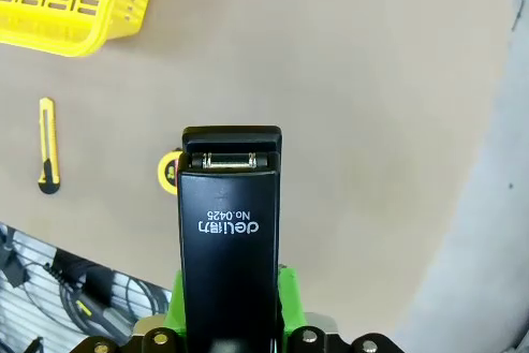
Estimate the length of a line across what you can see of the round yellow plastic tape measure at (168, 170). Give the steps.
Physical size ~ 5.2 cm
Edges: (166, 190), (170, 152)
Size in pixels = sqrt((170 - 166)**2 + (190 - 152)**2) = 38 px
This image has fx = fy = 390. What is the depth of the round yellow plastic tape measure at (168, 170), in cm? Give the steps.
Depth = focal length * physical size / size in pixels = 390 * 5.2 / 38 = 53.4 cm
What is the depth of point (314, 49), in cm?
46.8
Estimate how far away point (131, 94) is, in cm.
51.0
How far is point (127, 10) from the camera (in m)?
0.388
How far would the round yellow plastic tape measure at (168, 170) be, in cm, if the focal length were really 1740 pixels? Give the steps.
Depth = focal length * physical size / size in pixels = 1740 * 5.2 / 38 = 238.1 cm
